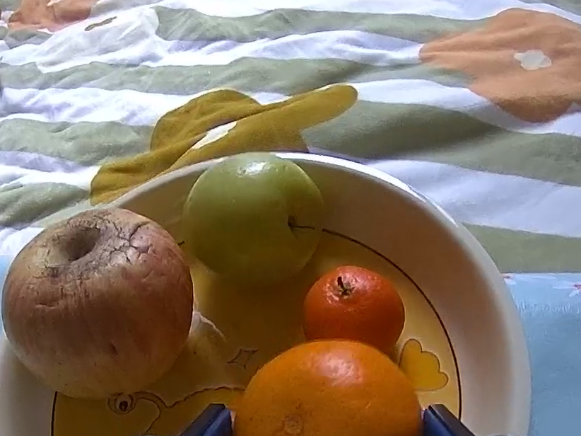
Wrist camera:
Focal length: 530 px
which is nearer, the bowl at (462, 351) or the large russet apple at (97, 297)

large russet apple

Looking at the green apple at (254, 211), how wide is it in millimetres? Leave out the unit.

55

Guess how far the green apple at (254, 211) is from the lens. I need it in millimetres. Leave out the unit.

193

